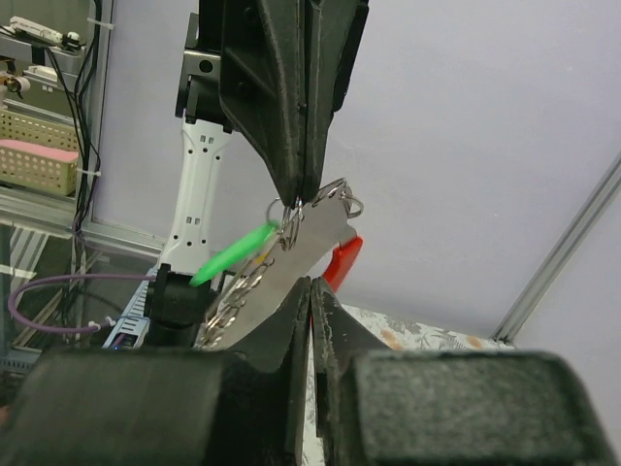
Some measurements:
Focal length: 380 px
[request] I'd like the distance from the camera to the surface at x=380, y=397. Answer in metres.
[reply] 0.032 metres.
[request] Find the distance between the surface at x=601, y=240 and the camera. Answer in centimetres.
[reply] 79.6 centimetres.
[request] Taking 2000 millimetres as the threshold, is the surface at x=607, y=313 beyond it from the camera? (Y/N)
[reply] N.
